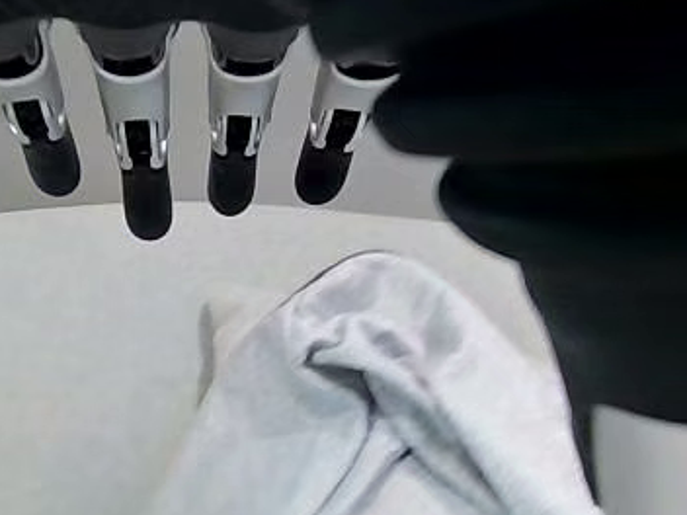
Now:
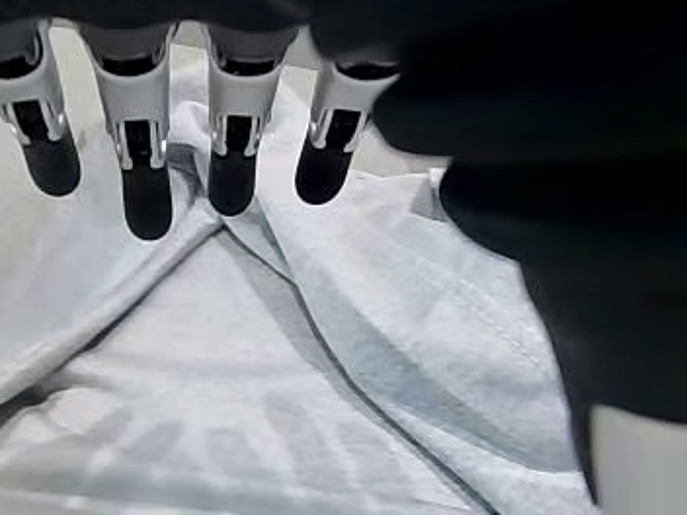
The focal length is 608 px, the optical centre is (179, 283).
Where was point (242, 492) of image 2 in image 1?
out of view
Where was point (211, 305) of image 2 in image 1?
out of view
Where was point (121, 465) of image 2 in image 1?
out of view
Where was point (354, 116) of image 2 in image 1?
on the gripper
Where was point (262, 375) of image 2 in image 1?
out of view
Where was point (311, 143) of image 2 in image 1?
on the gripper
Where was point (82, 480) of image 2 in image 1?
out of view
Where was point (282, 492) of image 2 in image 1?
out of view
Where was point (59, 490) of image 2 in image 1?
out of view
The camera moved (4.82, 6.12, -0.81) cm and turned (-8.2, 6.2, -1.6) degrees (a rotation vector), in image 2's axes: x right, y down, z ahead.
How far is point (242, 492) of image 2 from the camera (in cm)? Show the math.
Match in image 1: out of view, so can't triangulate
Estimated depth ~ 20.6 cm
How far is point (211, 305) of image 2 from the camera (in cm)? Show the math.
Match in image 1: out of view, so can't triangulate
Estimated depth ~ 26.5 cm
